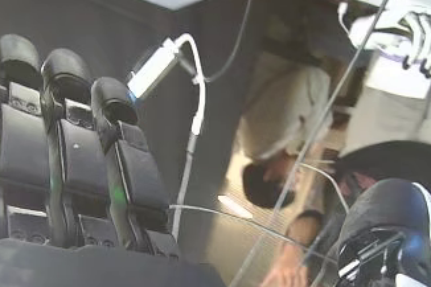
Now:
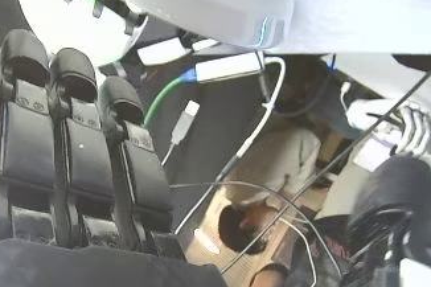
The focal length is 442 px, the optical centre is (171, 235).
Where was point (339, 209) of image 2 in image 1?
[362, 142]
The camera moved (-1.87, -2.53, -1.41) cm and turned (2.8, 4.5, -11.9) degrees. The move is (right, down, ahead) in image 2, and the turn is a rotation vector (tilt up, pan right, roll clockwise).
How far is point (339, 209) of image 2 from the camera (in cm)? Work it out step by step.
Match in image 1: (362, 142)
Lens distortion: small
With the camera's turn undone = (362, 142) rotated by (-2.8, -4.5, 11.9) degrees = (333, 203)
Parallax in x = 333 − 339 = -6 px, too small to triangulate
Depth by eye ≈ 145.2 cm
